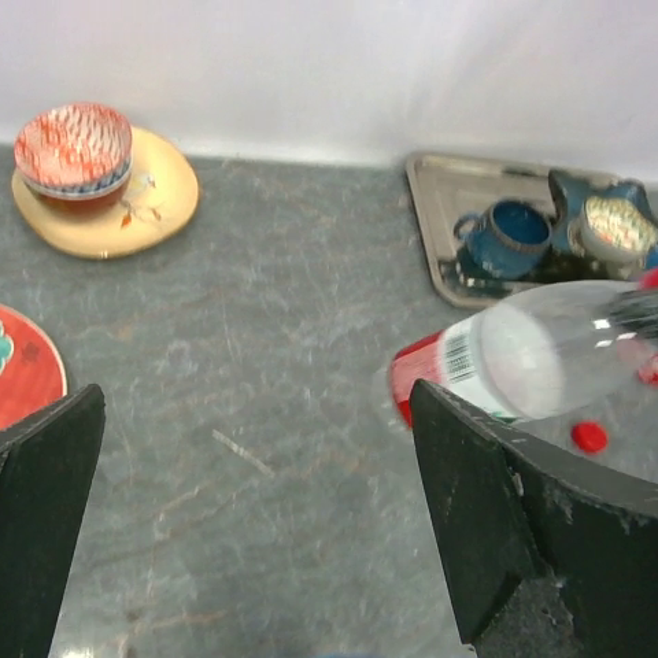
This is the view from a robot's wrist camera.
Hit the blue cup @ [506, 240] sideways toward the nearest side edge of the frame. Which way is that, left or right?
Answer:
Right
For a person standing where the camera is and facing the same way, which hand, right or left, is farther from the blue cup @ [506, 240]?
Answer:
Left
